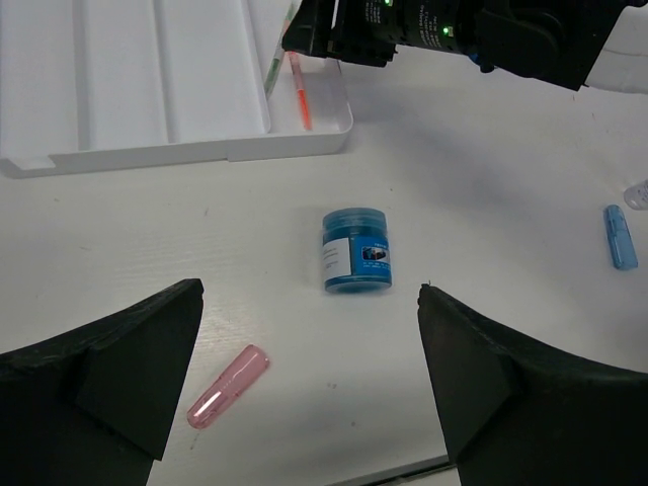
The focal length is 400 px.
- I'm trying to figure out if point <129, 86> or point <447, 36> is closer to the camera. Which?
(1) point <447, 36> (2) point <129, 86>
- 1
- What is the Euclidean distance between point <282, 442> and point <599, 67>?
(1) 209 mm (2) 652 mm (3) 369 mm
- 3
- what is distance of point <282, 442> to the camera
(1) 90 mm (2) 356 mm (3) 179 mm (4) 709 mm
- 2
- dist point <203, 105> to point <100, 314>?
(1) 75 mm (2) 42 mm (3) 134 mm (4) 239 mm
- 4
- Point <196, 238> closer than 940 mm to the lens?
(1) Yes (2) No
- 1
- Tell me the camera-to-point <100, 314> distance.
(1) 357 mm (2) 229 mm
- 1
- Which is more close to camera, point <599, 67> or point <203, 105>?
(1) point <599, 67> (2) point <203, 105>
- 1
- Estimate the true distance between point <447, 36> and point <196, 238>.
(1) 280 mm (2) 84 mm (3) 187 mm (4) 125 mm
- 1
